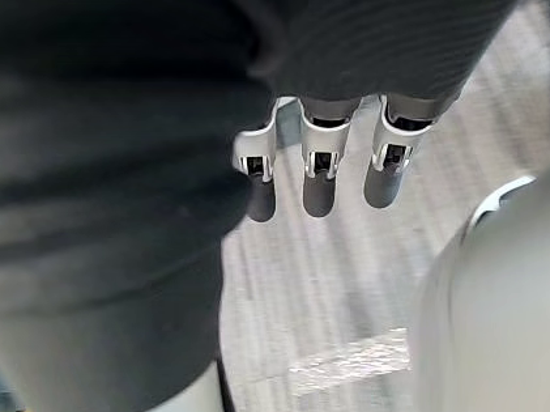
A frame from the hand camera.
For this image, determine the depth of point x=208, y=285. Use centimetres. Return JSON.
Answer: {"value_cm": 6.2}
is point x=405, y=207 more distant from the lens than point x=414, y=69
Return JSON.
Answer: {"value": true}
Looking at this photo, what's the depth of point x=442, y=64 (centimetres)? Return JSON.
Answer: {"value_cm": 7.8}
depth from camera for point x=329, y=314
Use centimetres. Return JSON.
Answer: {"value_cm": 64.3}
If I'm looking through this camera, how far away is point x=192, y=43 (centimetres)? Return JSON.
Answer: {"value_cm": 4.8}
